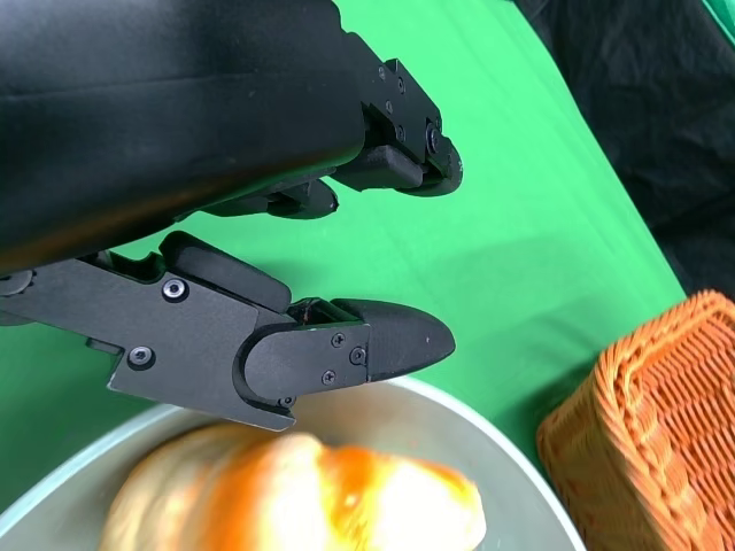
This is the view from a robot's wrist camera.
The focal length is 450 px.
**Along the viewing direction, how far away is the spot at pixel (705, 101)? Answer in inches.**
24.7 in.

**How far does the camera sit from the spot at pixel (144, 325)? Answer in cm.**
8.4 cm.

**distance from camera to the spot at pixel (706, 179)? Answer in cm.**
64.4 cm.

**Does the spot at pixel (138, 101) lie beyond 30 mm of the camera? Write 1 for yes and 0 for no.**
1

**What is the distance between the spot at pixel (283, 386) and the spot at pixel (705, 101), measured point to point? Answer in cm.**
76.7 cm.

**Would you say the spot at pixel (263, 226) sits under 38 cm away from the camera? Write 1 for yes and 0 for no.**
1

